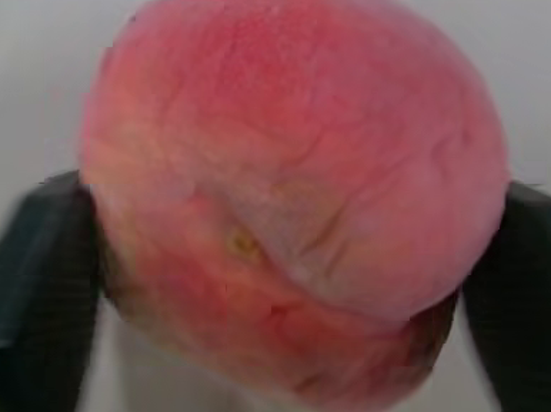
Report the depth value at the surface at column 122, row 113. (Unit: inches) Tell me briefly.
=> It's 2.8 inches away.
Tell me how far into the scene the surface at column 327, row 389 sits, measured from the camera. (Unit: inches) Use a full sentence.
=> The camera is 3.0 inches from the surface at column 327, row 389.
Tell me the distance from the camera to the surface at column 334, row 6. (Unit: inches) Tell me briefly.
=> Roughly 2.8 inches from the viewpoint.
